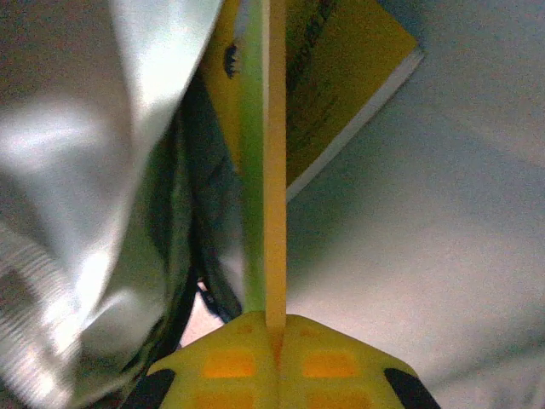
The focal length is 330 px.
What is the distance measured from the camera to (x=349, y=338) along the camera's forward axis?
74 millimetres

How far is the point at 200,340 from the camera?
7.4 cm

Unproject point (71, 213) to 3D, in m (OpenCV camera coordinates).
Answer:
(-0.082, 0.002, 0.134)

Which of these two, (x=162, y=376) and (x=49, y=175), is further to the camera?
(x=49, y=175)

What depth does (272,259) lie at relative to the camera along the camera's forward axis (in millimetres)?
78

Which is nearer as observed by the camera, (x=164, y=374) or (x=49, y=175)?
(x=164, y=374)

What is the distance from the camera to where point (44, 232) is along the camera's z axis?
0.129 meters

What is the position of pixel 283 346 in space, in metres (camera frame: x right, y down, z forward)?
(0.002, 0.030, 0.071)

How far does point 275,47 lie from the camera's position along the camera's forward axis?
74 mm

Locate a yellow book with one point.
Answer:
(341,77)

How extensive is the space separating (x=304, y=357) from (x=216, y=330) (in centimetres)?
2.2

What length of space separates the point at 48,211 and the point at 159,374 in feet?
0.329

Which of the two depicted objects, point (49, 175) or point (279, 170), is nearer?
point (279, 170)

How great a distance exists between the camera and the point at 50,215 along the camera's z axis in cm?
13.0

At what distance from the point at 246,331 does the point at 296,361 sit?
0.055 ft

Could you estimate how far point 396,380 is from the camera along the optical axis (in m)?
0.058

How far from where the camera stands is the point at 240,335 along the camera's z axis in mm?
76
